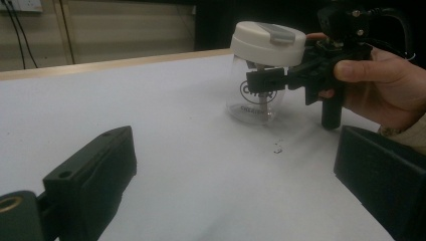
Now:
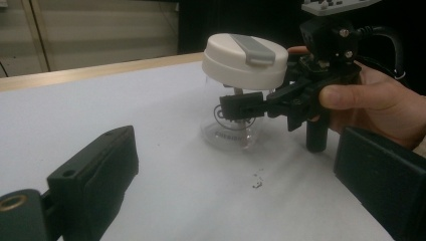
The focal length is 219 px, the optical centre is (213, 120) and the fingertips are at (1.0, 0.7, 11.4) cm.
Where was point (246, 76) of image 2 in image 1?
[269, 54]
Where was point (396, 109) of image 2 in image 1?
[404, 81]
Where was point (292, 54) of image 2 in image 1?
[310, 40]
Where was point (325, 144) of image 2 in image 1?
[339, 121]
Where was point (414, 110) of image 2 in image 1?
[421, 82]
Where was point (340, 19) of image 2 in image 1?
[352, 3]
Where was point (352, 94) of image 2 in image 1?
[363, 68]
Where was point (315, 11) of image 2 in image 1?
out of view
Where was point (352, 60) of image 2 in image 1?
[364, 41]
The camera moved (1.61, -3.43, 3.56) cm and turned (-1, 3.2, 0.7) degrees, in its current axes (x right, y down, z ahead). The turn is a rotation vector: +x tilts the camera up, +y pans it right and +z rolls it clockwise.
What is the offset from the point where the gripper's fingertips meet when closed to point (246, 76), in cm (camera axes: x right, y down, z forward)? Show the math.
In image 1: (269, 54)
Lens distortion: small
With the camera's turn undone = (269, 54) rotated by (1, -3.2, -0.7) degrees = (256, 50)
Disparity in y = 50 - 76 = -26 px
Pixels from centre = 50 - 120 = -70 px
Depth = (focal length * move down - pixels from centre * move ahead) / disparity = (219 * (-3.43) - (-70) * 3.56) / (-26) = (-751.17 - (-249.2)) / (-26) = -501.97 / (-26) = 19.3 cm
Right of the camera = (x - centre x) * depth / focal length = (246 - 213) * 19.3 / 219 = 2.9 cm
Down from the camera = (y - centre y) * depth / focal length = (76 - 120) * 19.3 / 219 = -3.9 cm
From the fingertips = (right, down, depth) - fingertips = (2.9, -3.9, 19.3) - (1.0, 0.7, 11.4) = (1.9, -4.6, 7.9) cm
If I closed now, would that point be between the fingertips? no
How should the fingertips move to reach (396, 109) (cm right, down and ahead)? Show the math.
In image 1: (404, 81)
Lens distortion: small
With the camera's turn undone = (404, 81) rotated by (1, -3.2, -0.7) degrees = (384, 77)
Disparity in y = 77 - 109 = -32 px
Pixels from centre = 77 - 120 = -43 px
Depth = (focal length * move down - pixels from centre * move ahead) / disparity = (219 * (-3.43) - (-43) * 3.56) / (-32) = (-751.17 - (-153.08)) / (-32) = -598.09 / (-32) = 18.7 cm
Right of the camera ~ 15.8 cm
Down from the camera ~ -0.9 cm
From the fingertips = (right, down, depth) - fingertips = (15.8, -0.9, 18.7) - (1.0, 0.7, 11.4) = (14.8, -1.6, 7.3) cm
If I closed now, would that point be between the fingertips? no
